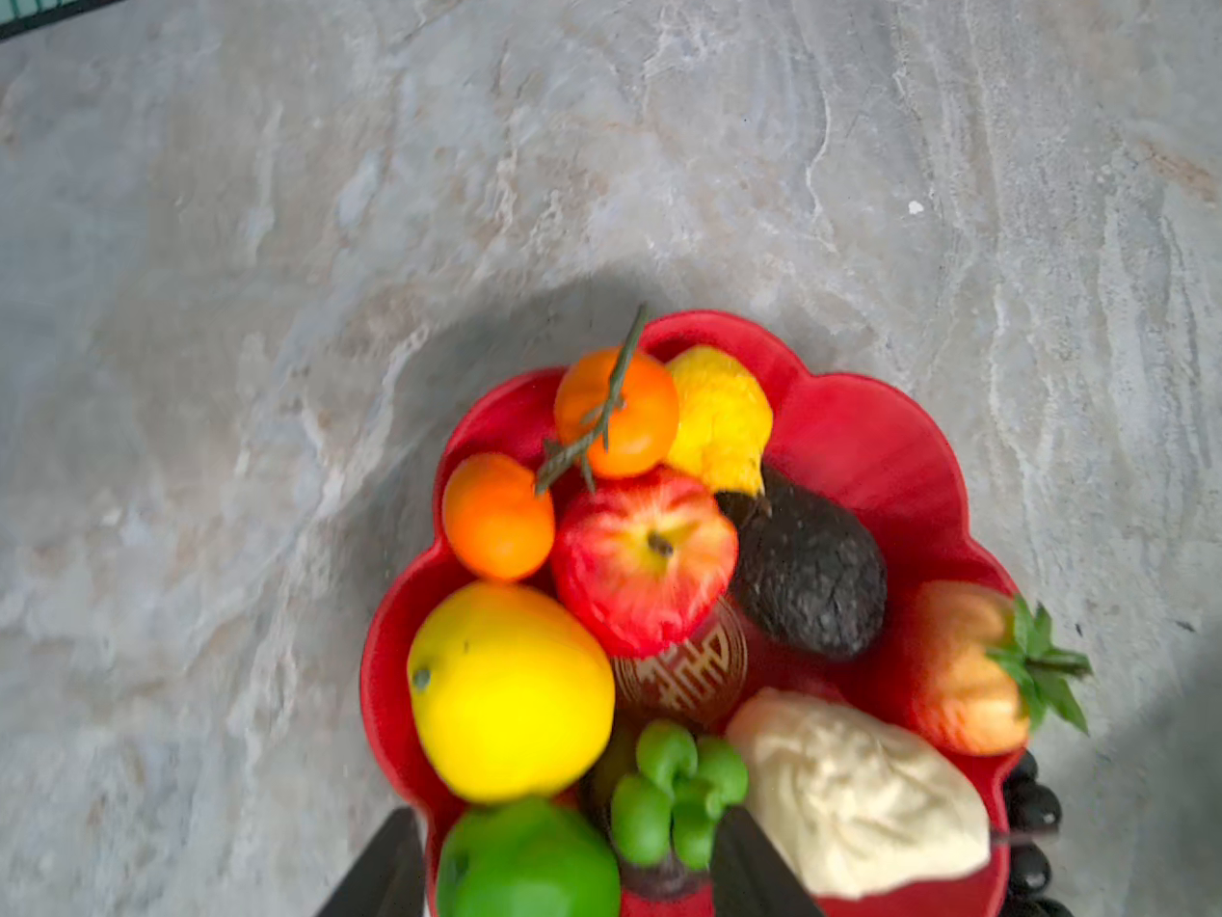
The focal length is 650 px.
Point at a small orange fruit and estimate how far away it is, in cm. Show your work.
Pixel: (498, 521)
Edge pixels: (442, 516), (554, 516)
Size in the image = 554 − 442 = 112 px
Real size ≈ 3.9 cm
Depth = focal length × real size ÷ size in the image = 650 × 3.9 ÷ 112 = 22.6 cm
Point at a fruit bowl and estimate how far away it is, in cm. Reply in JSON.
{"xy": [859, 444], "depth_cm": 27.5}
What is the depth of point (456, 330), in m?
0.299
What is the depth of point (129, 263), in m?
0.286
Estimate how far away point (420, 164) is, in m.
0.312
